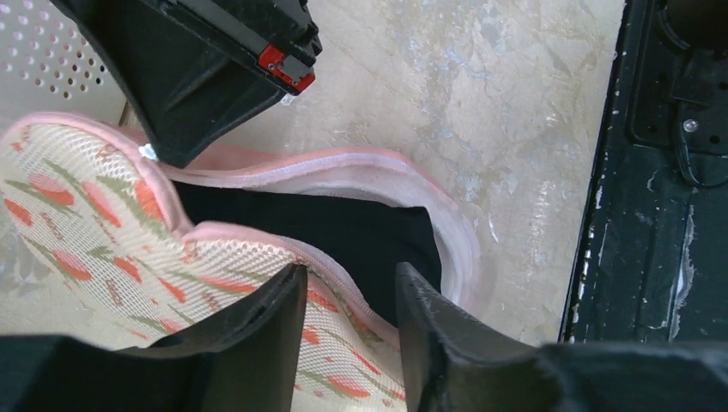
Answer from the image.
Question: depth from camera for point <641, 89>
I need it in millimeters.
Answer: Around 271 mm.

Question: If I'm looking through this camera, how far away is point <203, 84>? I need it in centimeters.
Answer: Around 13.7 cm.

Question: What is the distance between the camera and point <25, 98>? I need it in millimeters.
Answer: Around 235 mm.

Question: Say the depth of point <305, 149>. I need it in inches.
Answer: Around 11.8 in.

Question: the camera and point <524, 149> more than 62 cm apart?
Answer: No.

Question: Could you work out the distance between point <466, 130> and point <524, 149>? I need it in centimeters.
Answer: Around 4.6 cm.

